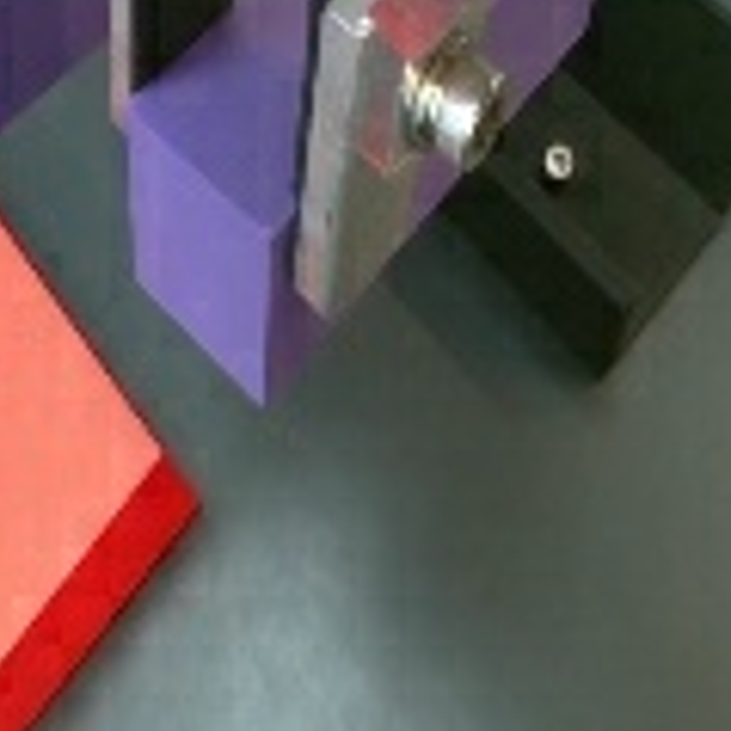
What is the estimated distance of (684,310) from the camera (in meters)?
0.343

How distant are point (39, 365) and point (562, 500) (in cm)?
17.3

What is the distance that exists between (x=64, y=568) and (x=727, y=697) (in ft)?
0.660

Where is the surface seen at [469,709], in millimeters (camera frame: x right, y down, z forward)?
(32, 81, 314)

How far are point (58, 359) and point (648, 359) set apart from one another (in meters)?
0.194

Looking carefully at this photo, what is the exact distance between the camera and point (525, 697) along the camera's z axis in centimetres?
31.4

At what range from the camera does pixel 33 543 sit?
282mm

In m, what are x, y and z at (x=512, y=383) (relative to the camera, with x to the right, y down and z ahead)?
(0.048, 0.005, 0.341)

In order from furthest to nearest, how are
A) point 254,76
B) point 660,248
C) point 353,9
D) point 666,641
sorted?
point 660,248 > point 666,641 > point 254,76 > point 353,9

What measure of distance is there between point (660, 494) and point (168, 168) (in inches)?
8.78

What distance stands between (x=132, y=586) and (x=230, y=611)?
0.034m

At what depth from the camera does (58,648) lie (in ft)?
0.993

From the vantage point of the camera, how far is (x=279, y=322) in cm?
15.2

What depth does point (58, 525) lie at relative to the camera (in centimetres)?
28.3

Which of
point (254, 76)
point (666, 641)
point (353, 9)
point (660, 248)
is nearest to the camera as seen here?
point (353, 9)

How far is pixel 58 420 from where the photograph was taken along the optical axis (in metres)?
0.292

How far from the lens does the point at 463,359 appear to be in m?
0.344

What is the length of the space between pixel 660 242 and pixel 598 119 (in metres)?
0.040

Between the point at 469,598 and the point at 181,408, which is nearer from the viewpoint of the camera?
the point at 469,598

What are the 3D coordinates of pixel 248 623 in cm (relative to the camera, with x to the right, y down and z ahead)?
(-4.0, 6.6, 32.5)

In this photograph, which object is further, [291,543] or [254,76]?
[291,543]

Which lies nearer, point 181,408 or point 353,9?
point 353,9

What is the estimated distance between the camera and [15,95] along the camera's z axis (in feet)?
0.616
